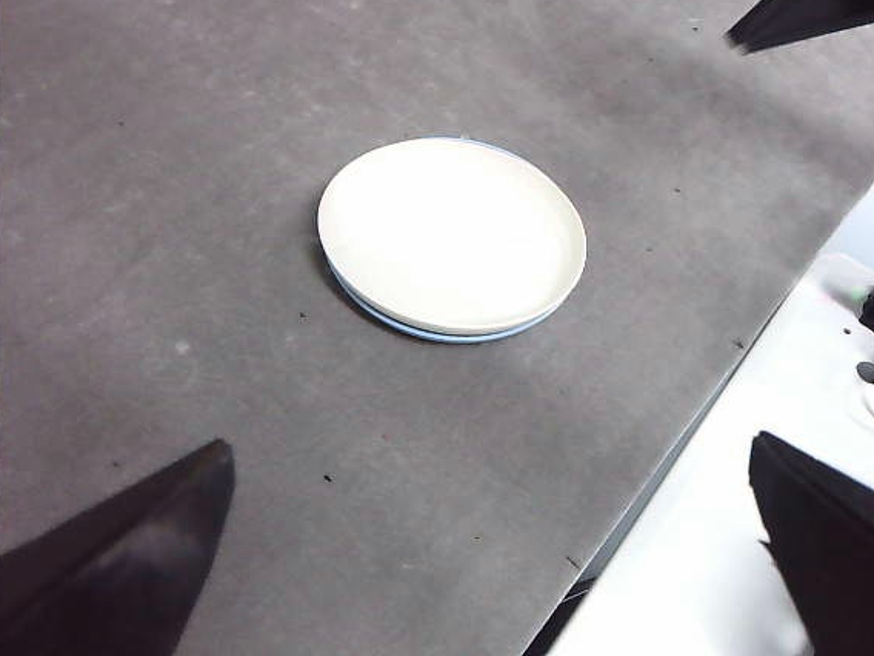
**Question:** Looking at the picture, what's the actual width of the white plate at (447,231)? Give it in mm.
**Answer:** 202

**Question:** Let me know the depth of the white plate at (447,231). Give it in mm.
**Answer:** 552

